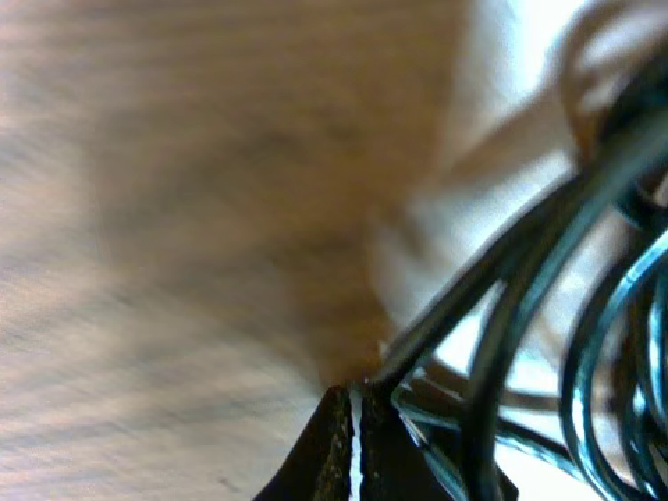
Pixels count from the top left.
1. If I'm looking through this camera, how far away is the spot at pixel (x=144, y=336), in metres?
0.097 metres
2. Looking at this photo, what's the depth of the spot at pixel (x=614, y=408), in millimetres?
89 millimetres
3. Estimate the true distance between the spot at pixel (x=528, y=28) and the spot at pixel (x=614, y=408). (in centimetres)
7.6 centimetres
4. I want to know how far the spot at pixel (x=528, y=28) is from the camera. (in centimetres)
6.1 centimetres
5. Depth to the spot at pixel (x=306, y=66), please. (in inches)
2.7 inches
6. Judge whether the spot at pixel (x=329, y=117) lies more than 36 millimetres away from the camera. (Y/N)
Y
